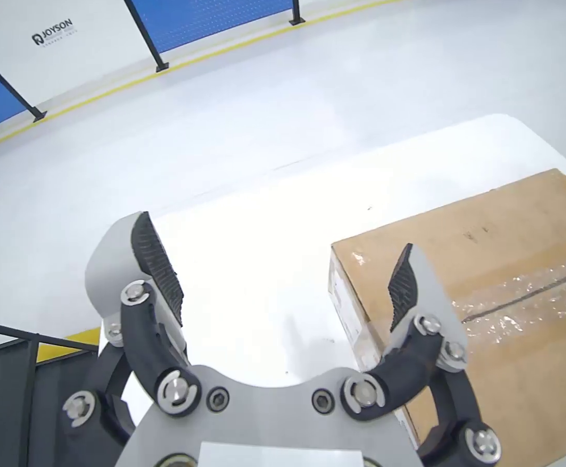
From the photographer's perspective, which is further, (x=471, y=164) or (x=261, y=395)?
(x=471, y=164)

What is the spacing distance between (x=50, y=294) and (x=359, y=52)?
8.849 ft

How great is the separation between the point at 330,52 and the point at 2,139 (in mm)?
3405

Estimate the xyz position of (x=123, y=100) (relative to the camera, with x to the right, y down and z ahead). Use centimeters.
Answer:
(-148.6, -123.9, 213.7)

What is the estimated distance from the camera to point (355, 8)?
2.38 m

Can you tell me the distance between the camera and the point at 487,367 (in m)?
0.22

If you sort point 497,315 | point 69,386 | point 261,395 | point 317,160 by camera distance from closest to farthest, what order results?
point 261,395, point 497,315, point 69,386, point 317,160

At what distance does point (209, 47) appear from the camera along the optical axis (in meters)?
2.34

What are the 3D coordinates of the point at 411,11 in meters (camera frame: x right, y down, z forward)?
(1.228, -2.105, 2.224)

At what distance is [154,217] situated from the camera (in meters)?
1.38

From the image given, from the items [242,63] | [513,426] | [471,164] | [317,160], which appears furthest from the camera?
[242,63]

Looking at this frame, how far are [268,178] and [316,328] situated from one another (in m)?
1.12

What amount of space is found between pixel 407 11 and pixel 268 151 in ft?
7.07

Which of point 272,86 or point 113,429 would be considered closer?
point 113,429

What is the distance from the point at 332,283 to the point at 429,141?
0.44m

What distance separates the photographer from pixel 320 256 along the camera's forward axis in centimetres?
46.2

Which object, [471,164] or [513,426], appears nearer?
[513,426]

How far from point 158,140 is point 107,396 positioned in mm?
2037

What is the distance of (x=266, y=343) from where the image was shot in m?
0.40

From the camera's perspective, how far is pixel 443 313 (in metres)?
0.09

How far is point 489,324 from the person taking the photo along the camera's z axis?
0.24 metres

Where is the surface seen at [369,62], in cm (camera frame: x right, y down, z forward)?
(66.9, -131.4, 186.5)

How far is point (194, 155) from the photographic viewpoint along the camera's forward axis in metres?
1.62
